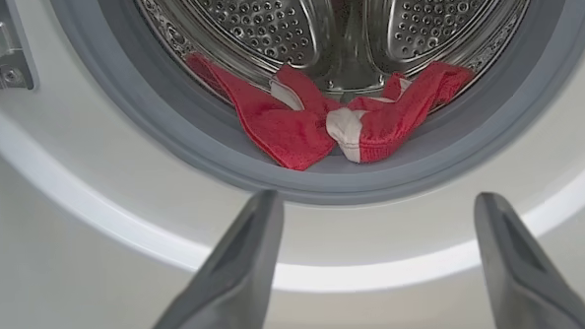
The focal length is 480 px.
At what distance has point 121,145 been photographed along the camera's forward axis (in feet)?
1.16

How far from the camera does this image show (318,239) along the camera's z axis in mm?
386

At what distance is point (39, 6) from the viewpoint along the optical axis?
0.30 meters

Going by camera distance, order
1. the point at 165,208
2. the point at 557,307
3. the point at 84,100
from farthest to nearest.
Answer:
1. the point at 165,208
2. the point at 84,100
3. the point at 557,307

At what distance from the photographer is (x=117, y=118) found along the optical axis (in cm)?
34.2

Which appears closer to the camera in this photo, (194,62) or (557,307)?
(557,307)

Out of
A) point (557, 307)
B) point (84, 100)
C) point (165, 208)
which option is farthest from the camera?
point (165, 208)

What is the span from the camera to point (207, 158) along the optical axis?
0.35 meters

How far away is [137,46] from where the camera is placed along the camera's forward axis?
32.8 centimetres

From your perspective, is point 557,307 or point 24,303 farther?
point 24,303

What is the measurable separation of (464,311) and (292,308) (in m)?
0.15

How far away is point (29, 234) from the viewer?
0.38 m

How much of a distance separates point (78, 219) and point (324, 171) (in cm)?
17.3

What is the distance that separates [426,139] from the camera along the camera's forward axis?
35.3 cm

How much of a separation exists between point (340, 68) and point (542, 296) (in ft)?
1.98

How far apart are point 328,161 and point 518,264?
30.4cm

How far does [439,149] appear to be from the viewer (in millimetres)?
335

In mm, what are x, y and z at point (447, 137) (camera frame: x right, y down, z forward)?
(112, -19, 336)

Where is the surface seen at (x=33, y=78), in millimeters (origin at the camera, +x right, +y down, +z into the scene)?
(-156, -53, 326)

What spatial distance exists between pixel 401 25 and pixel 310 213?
36.3 cm

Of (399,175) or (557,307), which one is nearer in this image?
(557,307)

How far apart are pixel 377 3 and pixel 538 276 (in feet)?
1.92

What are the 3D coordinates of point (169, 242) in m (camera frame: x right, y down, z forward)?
(-0.090, 0.060, 0.389)
